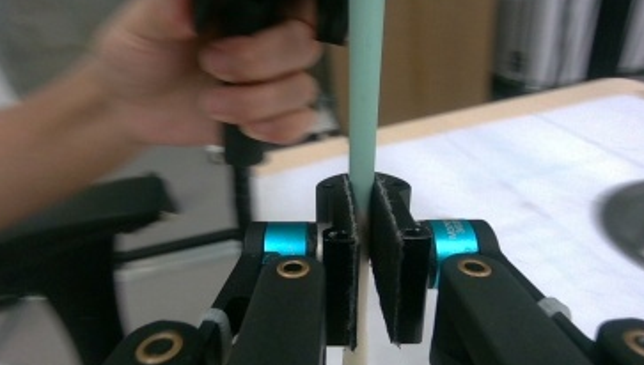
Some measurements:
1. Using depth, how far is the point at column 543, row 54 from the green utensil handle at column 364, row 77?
around 2.169 m
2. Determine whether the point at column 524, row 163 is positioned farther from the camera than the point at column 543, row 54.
no
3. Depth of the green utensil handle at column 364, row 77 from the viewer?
around 0.087 m
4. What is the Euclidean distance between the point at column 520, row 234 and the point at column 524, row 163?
around 0.124 m
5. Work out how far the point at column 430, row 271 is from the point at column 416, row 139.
around 0.440 m
